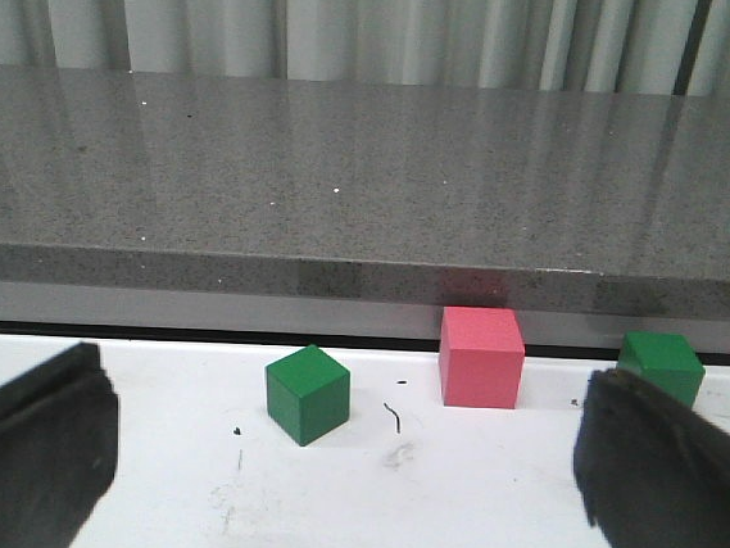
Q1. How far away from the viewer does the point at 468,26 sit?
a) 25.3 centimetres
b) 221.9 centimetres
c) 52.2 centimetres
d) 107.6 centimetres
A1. d) 107.6 centimetres

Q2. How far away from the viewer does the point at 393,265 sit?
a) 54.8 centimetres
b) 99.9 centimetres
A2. a) 54.8 centimetres

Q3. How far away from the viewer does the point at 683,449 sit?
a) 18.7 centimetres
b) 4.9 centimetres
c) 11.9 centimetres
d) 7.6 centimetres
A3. d) 7.6 centimetres

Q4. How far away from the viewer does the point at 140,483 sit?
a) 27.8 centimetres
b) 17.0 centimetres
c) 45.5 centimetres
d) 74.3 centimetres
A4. c) 45.5 centimetres

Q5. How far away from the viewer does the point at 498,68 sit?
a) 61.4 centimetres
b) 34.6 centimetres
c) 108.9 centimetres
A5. c) 108.9 centimetres

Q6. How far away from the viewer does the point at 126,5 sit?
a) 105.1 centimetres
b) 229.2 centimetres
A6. a) 105.1 centimetres

